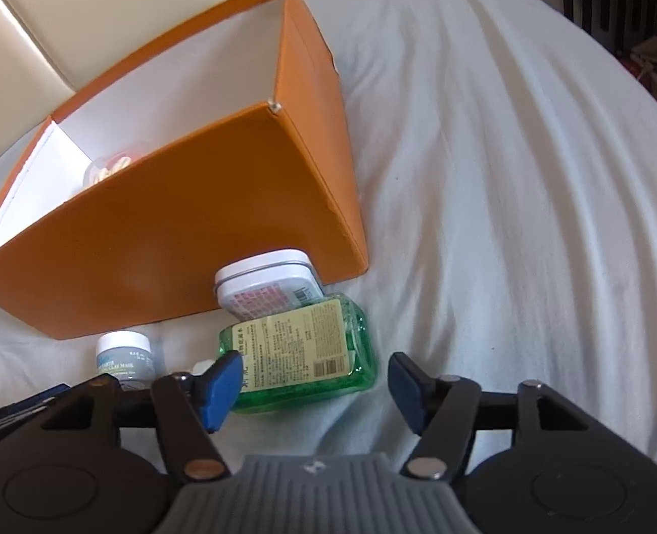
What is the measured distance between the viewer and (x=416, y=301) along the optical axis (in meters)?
0.181

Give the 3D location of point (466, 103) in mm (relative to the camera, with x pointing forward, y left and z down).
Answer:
(243, -100, -118)

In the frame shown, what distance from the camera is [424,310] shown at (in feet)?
0.581

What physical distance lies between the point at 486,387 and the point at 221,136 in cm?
14.3

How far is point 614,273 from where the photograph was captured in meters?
0.148

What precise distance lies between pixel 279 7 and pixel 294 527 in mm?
313

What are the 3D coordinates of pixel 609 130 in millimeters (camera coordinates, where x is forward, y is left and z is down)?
(190, -189, -92)

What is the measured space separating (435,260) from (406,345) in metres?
0.046

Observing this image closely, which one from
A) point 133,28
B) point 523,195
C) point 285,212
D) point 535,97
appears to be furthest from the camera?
point 133,28

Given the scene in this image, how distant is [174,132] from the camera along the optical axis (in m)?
0.340

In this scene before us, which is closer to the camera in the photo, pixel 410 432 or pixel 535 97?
pixel 410 432

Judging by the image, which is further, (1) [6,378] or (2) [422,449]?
(1) [6,378]

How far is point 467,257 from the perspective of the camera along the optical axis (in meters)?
0.182

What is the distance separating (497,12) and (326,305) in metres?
0.371

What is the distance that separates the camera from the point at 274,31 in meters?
0.263

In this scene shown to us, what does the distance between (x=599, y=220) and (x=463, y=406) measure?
154 millimetres

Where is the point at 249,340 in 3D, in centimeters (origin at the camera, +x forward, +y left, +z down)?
(15.5, 3.3, 3.1)

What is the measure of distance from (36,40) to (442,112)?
0.898 meters

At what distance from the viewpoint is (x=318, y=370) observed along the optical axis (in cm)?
14.8

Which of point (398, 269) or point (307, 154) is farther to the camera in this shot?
point (398, 269)

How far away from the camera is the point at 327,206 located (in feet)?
0.484

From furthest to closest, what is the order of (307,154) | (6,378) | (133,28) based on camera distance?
(133,28) → (6,378) → (307,154)

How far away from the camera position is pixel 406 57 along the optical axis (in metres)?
0.301
